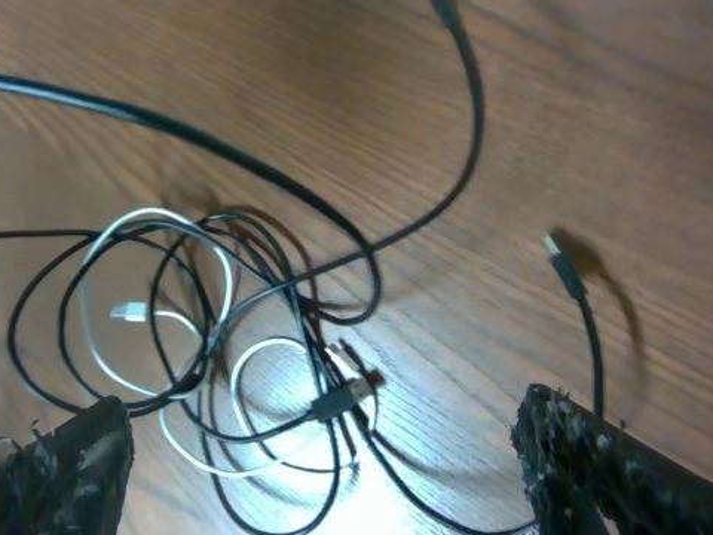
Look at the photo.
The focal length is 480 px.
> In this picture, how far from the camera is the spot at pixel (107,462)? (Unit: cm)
7.9 cm or so.
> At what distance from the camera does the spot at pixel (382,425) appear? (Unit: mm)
It's 308 mm away.
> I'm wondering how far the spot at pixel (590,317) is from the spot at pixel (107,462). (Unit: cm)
About 24.8 cm apart.
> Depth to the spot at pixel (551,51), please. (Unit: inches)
10.7 in or so.
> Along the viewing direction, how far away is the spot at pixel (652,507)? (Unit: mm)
65 mm or so.
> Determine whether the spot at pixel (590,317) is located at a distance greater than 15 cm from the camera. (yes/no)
Yes
